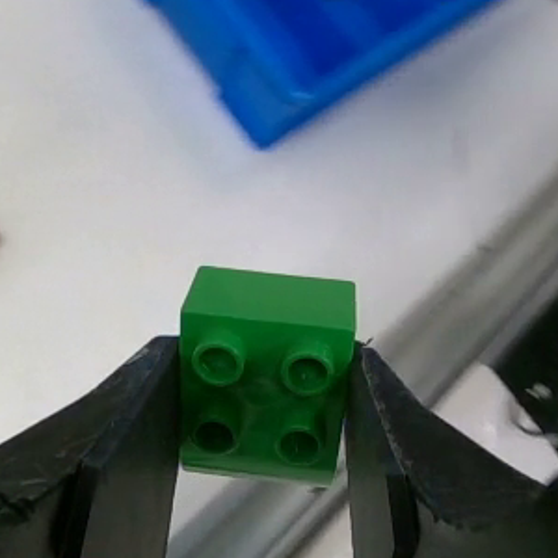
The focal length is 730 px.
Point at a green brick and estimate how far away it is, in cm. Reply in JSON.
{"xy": [268, 359], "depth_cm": 13.9}
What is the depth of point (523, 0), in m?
0.69
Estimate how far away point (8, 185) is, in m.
0.46
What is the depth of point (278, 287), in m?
0.15
